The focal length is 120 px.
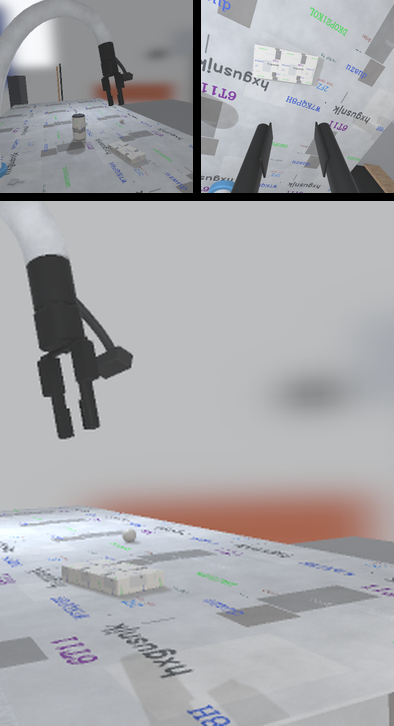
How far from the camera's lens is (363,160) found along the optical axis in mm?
1965

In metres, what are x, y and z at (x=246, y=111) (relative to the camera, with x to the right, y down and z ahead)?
(-0.138, 0.040, 0.311)

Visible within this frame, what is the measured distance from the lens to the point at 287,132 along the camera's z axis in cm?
37.0

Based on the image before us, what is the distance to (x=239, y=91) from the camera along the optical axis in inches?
11.25

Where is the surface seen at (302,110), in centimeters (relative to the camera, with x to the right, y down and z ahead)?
(1.4, 4.1, 35.0)

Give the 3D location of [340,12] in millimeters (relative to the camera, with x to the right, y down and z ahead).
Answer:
(95, -187, 268)

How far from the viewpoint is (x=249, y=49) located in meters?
0.255

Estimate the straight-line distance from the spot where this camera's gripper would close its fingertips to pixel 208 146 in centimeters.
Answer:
34.9

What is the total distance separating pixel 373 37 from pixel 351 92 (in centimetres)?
15.1

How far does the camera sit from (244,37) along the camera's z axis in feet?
0.800

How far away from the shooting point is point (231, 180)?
0.401 metres

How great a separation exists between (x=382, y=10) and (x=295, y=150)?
45.8 cm

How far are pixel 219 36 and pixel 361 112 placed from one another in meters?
0.448

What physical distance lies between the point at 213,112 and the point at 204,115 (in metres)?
0.024

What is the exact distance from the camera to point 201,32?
0.734 ft

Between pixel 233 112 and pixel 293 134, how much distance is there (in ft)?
0.628

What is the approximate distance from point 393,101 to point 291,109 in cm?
35.2

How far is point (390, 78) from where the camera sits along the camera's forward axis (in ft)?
1.234

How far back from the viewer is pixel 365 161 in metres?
1.999
